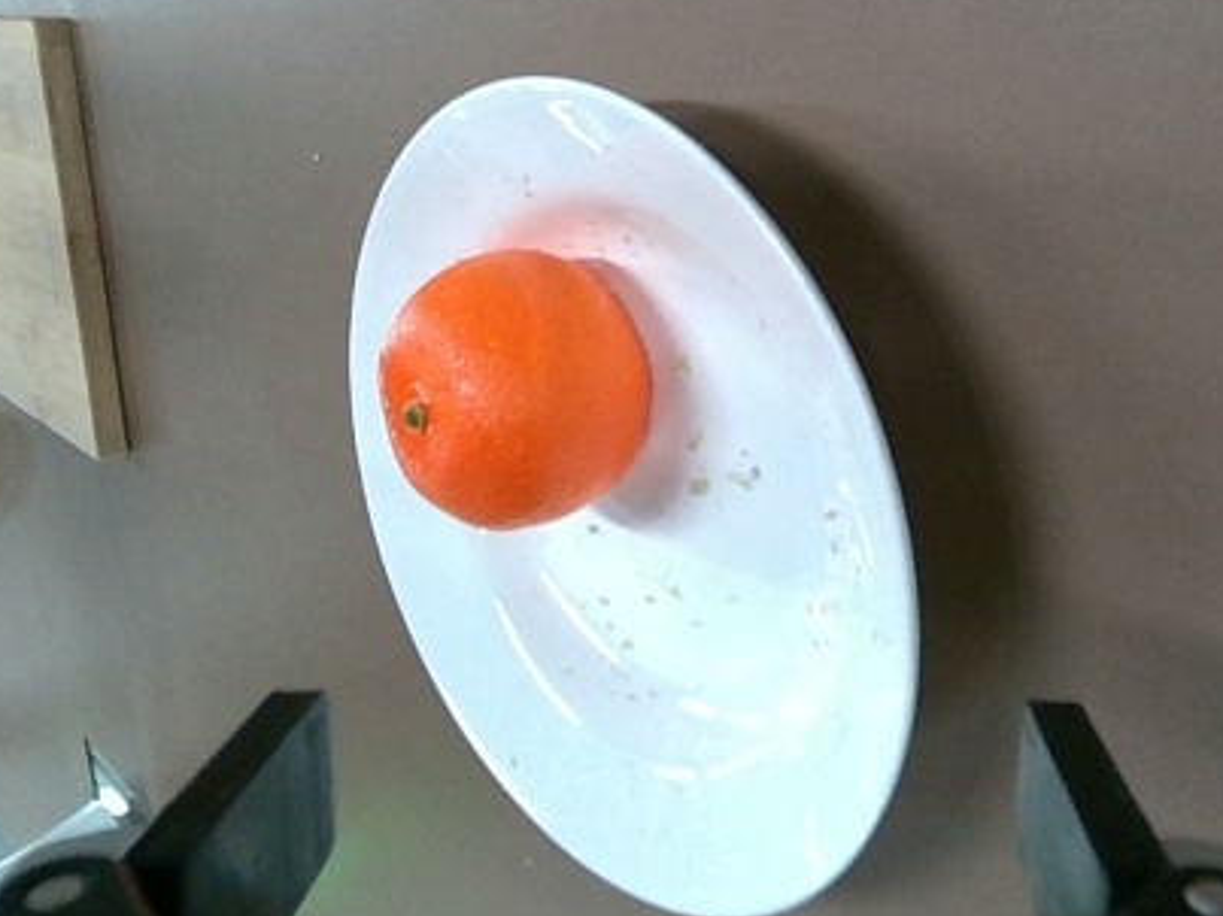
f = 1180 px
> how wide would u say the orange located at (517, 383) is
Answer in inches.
Roughly 2.7 inches.
